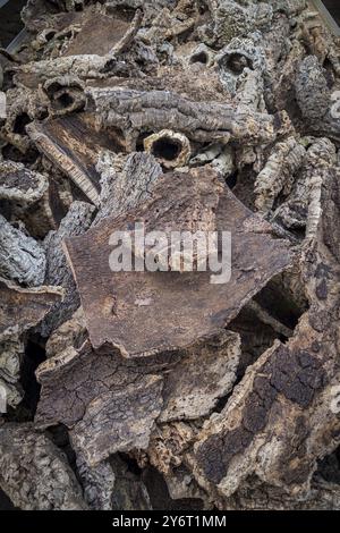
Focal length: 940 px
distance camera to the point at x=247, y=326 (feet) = 6
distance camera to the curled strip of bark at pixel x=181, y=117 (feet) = 7
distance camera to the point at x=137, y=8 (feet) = 8
